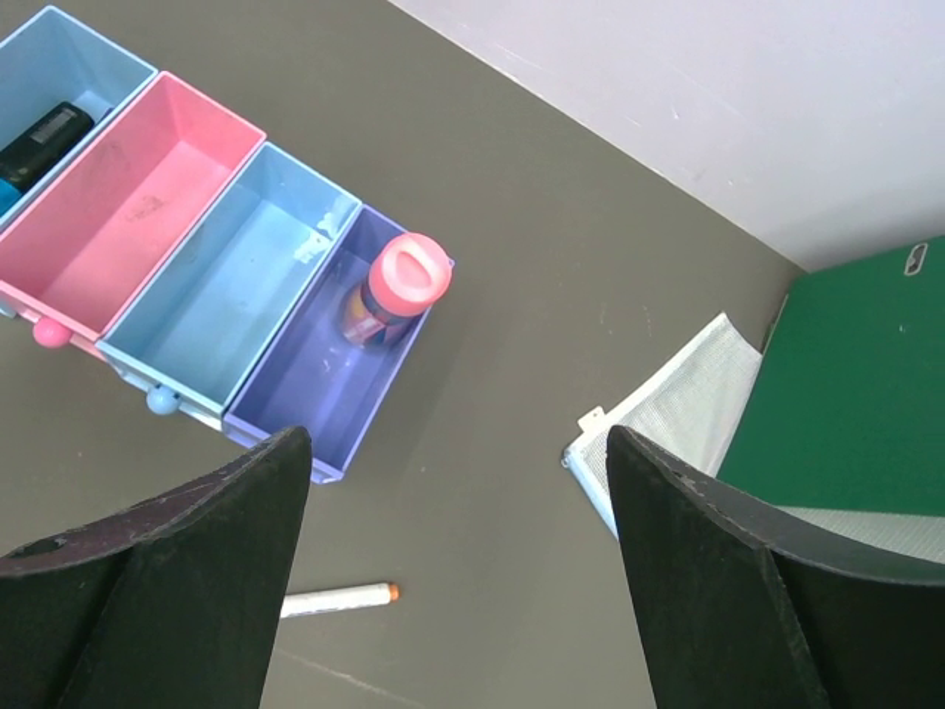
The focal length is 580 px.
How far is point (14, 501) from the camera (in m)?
0.34
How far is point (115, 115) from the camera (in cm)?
34.4
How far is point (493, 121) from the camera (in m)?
0.54
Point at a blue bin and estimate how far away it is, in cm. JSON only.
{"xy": [198, 328], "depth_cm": 39.6}
